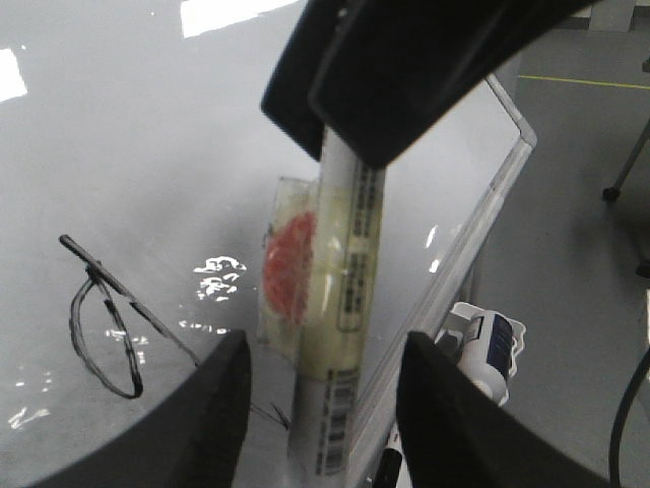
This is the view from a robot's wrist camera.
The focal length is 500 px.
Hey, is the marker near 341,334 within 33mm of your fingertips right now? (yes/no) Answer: Yes.
